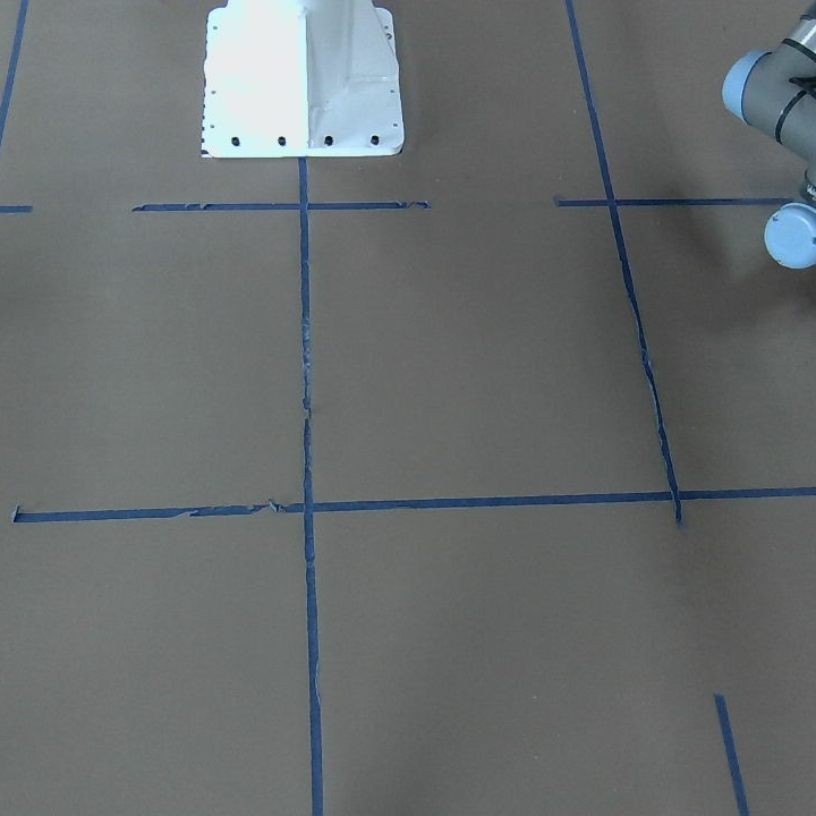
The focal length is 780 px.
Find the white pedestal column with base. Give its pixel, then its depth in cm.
(282, 78), 99.5 cm
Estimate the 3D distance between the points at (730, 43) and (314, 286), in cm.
73.9
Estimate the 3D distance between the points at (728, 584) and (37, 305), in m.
0.830
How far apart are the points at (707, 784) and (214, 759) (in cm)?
46.1
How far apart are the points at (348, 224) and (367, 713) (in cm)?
57.6
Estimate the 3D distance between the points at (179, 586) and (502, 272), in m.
0.533
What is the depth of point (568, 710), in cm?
76.2
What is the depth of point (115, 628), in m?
0.778
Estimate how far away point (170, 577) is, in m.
0.801
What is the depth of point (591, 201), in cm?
102.1
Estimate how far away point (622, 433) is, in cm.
88.7
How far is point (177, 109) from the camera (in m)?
1.057
